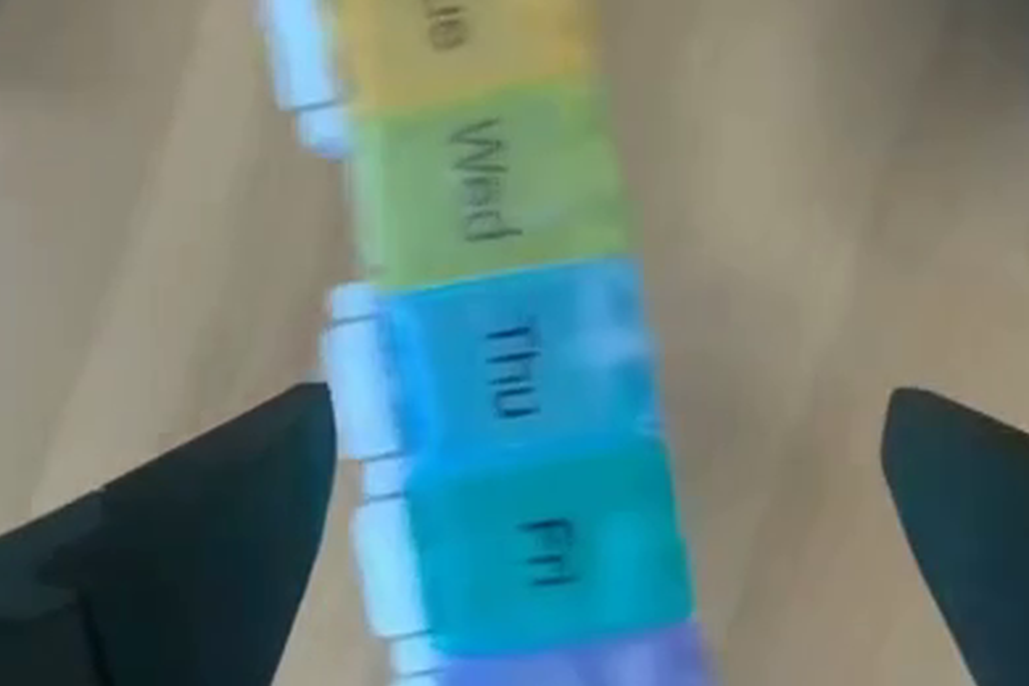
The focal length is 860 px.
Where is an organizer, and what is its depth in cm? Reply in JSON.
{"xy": [423, 14], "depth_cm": 14.6}
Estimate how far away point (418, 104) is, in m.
0.15
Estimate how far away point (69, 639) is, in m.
0.06
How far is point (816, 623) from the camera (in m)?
0.17
